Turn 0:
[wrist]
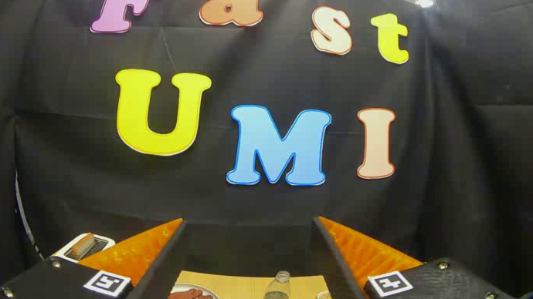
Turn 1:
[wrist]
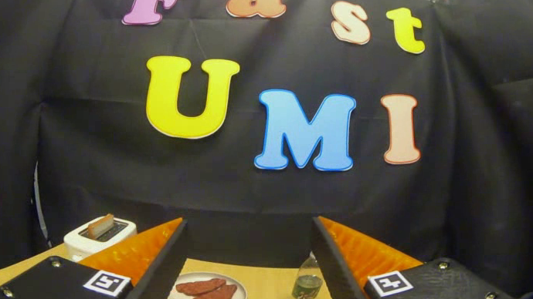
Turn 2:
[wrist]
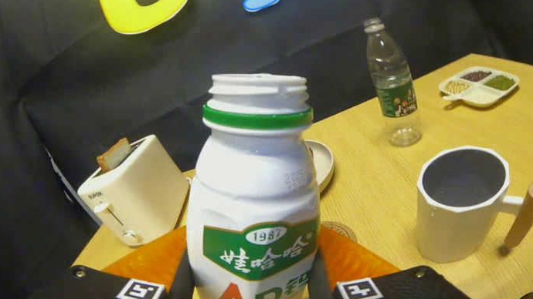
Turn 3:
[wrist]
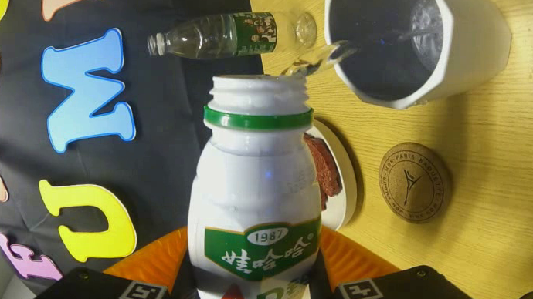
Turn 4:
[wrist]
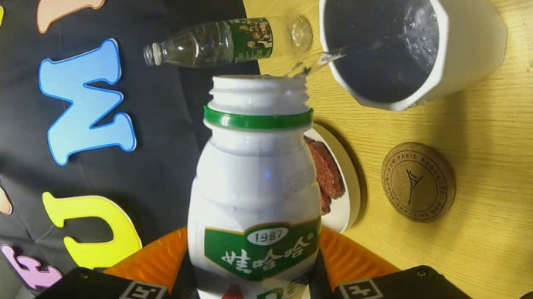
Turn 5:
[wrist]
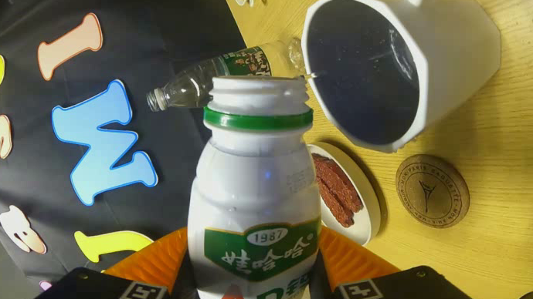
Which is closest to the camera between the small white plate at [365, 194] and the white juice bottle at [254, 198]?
white juice bottle

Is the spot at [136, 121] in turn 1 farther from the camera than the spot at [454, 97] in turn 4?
yes

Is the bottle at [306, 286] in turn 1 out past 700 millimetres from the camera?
no

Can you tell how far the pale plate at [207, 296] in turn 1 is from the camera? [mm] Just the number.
533

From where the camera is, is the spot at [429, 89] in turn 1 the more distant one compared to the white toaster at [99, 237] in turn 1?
yes

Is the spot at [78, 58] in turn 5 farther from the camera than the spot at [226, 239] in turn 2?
yes

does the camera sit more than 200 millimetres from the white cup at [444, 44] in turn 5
no

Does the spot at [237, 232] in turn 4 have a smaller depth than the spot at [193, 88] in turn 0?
yes

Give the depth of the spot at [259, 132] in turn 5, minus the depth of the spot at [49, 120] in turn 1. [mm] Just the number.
-624

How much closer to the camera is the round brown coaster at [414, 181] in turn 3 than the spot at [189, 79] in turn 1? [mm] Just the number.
551

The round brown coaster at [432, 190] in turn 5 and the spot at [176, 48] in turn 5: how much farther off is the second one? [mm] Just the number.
372

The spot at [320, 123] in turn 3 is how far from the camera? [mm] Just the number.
353

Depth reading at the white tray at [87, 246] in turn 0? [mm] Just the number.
508

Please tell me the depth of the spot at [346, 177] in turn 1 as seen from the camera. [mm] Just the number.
832

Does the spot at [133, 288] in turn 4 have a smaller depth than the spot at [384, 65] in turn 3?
yes

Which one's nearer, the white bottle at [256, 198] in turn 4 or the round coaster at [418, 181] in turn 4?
white bottle

